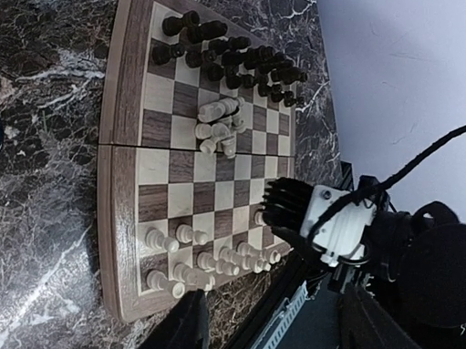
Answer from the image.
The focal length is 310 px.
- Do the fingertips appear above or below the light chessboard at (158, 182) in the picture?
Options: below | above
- below
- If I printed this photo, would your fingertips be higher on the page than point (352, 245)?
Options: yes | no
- no
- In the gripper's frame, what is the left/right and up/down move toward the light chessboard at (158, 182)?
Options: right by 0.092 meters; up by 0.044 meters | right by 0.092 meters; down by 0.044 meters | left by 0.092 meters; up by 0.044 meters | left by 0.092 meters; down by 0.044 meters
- left by 0.092 meters; down by 0.044 meters
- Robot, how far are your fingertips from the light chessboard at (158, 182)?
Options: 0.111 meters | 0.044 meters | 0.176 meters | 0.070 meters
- 0.176 meters
